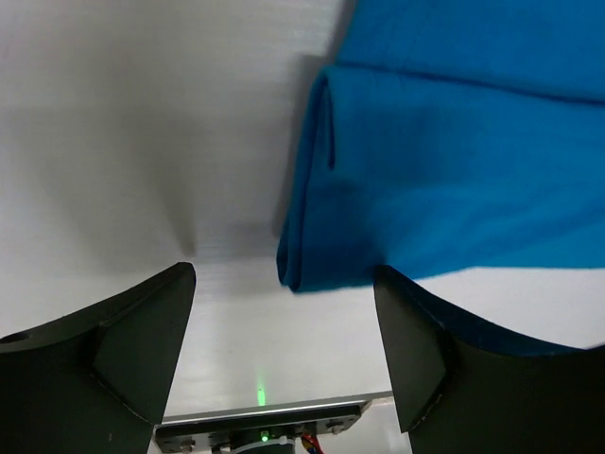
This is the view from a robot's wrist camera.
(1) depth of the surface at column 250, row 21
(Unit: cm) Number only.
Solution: 8.4
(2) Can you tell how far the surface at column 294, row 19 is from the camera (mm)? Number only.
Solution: 85
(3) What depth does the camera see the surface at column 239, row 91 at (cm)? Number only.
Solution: 9.7
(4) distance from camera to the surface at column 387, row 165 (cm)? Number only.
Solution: 11.5
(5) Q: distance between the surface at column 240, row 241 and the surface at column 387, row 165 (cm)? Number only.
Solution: 6.3
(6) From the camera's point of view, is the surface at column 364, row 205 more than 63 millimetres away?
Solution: yes
